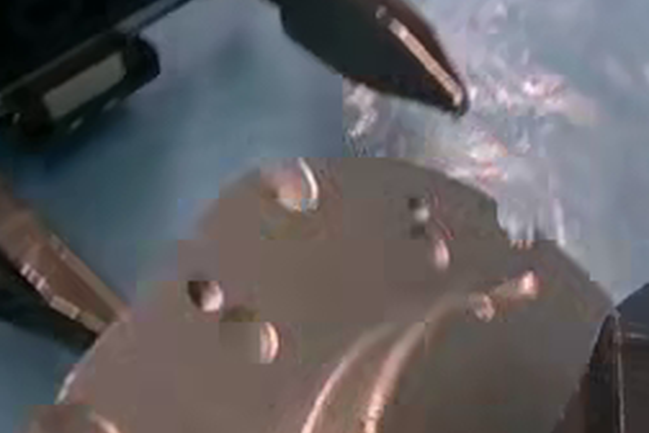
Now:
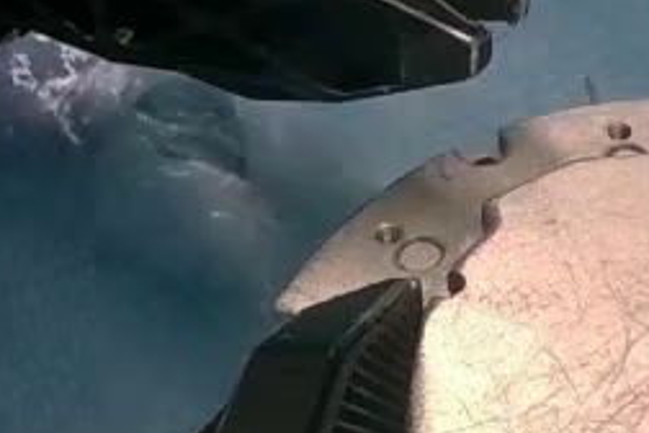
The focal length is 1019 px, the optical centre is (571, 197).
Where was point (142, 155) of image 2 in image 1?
hidden
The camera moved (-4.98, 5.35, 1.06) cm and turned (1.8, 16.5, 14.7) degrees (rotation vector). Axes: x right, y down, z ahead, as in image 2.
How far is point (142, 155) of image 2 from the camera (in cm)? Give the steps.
Same point in image 1: hidden, so can't triangulate
Depth ~ 17.7 cm
